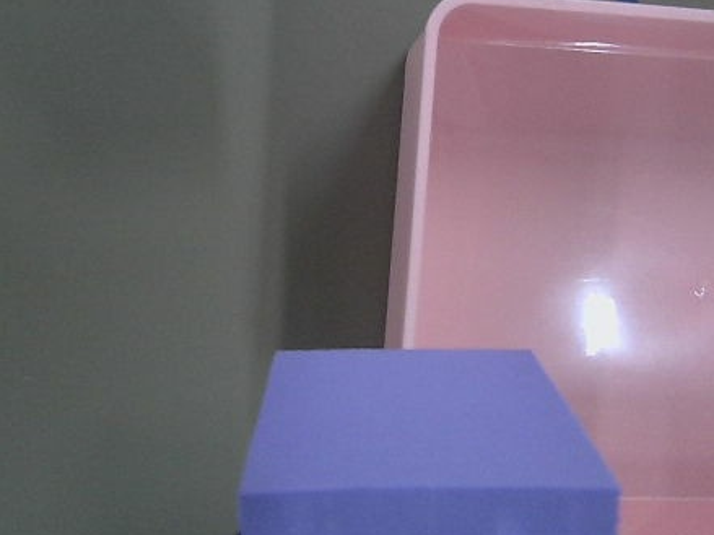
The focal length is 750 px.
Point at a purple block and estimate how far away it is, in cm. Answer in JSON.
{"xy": [383, 446], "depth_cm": 12.5}
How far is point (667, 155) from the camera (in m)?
0.361
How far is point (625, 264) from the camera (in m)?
0.365
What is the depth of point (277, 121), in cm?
34.7
